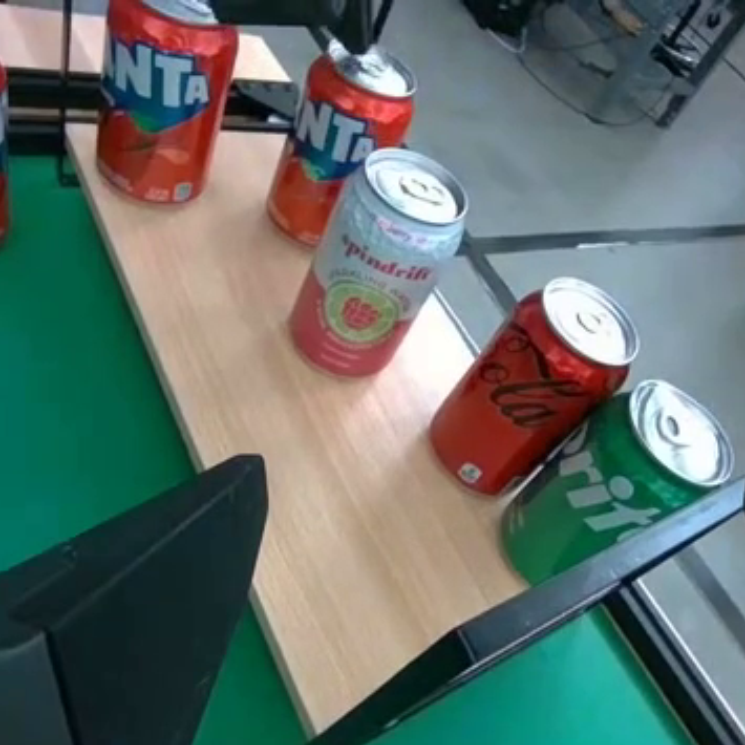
> If the camera pans left, does the red cola can at (x=548, y=370) leave the frame earlier or later than whatever is at the centre right now?
earlier
> As the camera sees it, are both 'the gripper isn't right of the green can at (x=641, y=462)' and 'the green can at (x=641, y=462) isn't left of the gripper' true?
yes
> Does dragging the red cola can at (x=548, y=370) rightward take it away from the middle of the image?
yes
> With the gripper at the image centre, which of its sides is more likely to bump the green can at (x=641, y=462), left or right?
right
